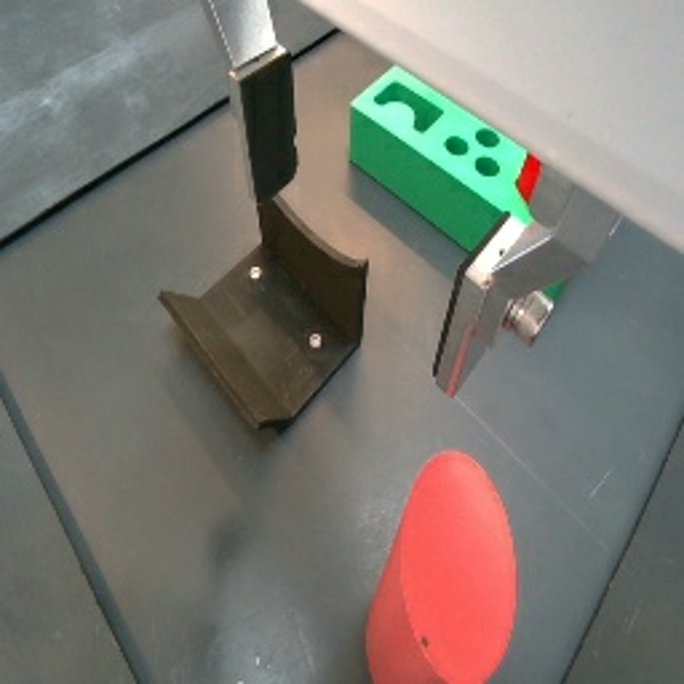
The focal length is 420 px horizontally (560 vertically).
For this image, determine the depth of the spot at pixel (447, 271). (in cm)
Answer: about 38.0 cm
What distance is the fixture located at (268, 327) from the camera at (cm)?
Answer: about 34.3 cm
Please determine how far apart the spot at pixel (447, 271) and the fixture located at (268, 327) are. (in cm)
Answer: about 16.6 cm
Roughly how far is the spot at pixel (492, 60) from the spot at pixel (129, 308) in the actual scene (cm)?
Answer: about 35.3 cm
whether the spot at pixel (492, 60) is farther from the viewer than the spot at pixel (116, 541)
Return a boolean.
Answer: false
